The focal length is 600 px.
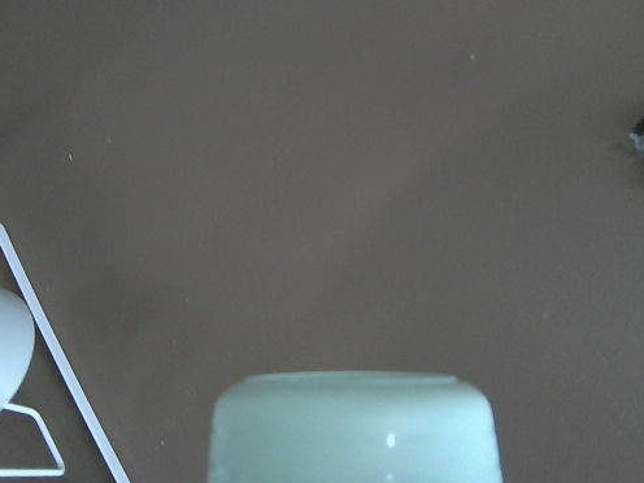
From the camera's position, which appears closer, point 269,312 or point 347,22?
point 269,312

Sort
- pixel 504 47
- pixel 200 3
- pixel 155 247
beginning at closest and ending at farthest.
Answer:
pixel 155 247, pixel 504 47, pixel 200 3

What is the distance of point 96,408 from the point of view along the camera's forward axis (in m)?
0.372

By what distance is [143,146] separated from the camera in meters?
0.437

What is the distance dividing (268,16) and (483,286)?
262 mm

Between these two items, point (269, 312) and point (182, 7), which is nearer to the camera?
point (269, 312)

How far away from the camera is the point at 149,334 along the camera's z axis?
0.387 metres

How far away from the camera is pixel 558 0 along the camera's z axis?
1.456ft

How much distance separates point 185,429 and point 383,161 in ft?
0.714

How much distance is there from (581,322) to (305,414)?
10.81 inches

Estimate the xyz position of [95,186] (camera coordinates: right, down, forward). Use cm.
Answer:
(-16.4, -4.0, 42.9)

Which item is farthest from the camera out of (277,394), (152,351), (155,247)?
(155,247)

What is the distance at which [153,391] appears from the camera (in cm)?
37.3

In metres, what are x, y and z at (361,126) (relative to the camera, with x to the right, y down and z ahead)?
(0.028, -0.080, 0.425)

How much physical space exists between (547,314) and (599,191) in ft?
0.293

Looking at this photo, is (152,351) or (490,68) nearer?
(152,351)

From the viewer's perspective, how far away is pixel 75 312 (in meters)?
0.397

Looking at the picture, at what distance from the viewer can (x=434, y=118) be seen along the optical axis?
1.382 ft

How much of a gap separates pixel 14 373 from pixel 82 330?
0.121 m

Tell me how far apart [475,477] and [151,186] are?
34.2 cm

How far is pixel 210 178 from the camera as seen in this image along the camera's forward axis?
422mm

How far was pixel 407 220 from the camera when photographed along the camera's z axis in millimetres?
398

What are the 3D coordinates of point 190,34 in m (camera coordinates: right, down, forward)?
(-0.103, -0.161, 0.468)
